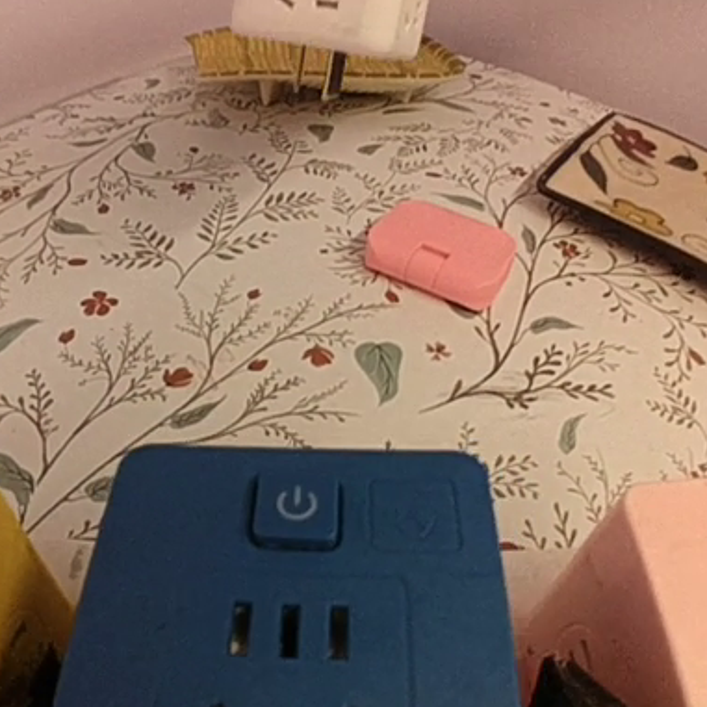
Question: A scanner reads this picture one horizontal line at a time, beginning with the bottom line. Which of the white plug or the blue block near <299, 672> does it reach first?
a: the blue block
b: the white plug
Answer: a: the blue block

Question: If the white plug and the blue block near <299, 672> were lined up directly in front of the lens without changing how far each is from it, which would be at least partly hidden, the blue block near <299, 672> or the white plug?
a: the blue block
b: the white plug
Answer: b: the white plug

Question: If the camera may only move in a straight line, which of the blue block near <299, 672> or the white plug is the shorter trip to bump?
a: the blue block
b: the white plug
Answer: a: the blue block

